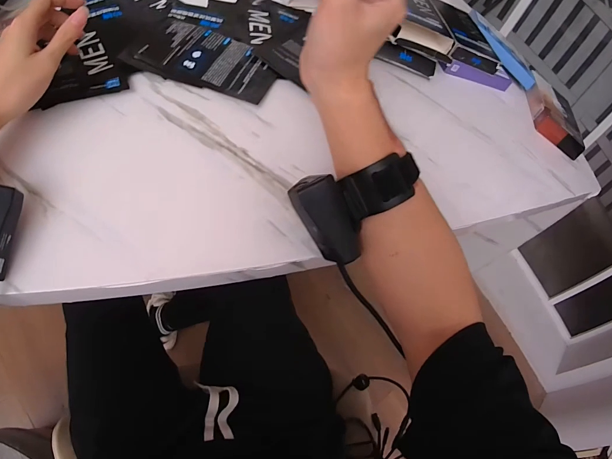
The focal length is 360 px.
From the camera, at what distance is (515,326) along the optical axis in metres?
1.213

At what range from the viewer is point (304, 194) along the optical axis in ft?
0.845

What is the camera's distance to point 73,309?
1.587 ft

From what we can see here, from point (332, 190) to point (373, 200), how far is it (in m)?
0.032

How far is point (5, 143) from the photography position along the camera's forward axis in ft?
0.787

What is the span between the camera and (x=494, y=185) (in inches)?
16.34

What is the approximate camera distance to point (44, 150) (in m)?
0.256

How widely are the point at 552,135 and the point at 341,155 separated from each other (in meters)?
0.519

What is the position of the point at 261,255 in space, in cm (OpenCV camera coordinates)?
(-3.5, 2.1, 28.7)

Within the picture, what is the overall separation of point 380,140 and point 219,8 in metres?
0.316

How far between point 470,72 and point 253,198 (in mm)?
449

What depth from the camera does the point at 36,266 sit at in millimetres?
217

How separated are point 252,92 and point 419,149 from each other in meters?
0.203

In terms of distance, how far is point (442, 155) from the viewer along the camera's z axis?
411 mm

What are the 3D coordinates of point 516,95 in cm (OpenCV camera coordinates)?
(42.6, -25.1, 59.3)

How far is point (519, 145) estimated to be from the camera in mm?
495

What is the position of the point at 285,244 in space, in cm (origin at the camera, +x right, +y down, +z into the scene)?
(-1.7, 1.3, 29.9)

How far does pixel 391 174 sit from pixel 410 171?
23 mm
